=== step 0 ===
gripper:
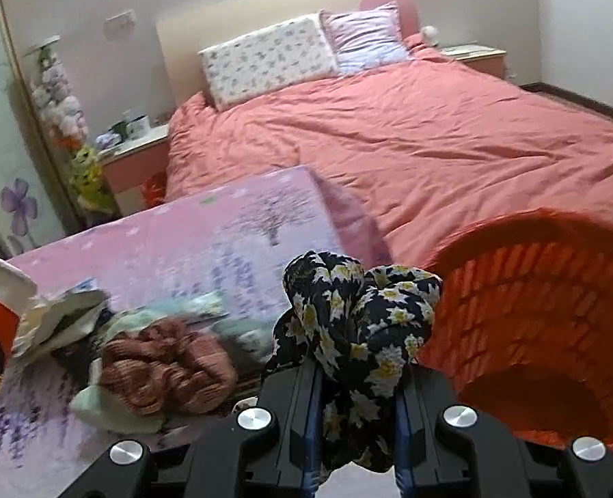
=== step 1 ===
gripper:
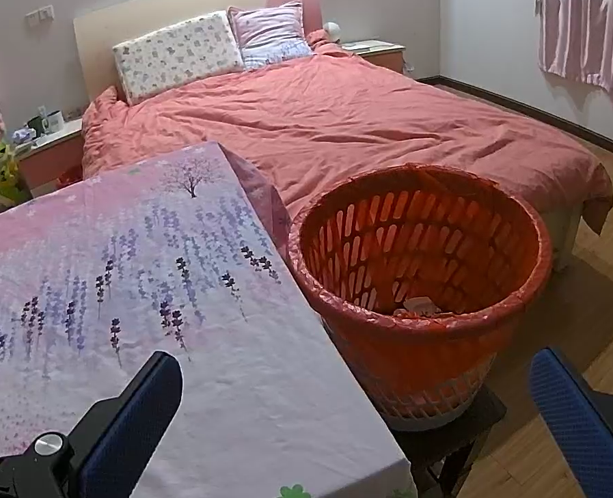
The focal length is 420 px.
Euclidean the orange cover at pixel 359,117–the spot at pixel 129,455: 1.41 m
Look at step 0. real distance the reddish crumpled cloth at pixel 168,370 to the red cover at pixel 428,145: 1.08 m
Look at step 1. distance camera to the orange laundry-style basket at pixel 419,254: 0.56 m
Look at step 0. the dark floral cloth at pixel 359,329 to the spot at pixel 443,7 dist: 2.77 m
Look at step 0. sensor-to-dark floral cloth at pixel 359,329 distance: 0.09 m
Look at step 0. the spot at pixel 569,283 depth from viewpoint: 0.38 m
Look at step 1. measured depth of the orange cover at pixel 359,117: 1.39 m
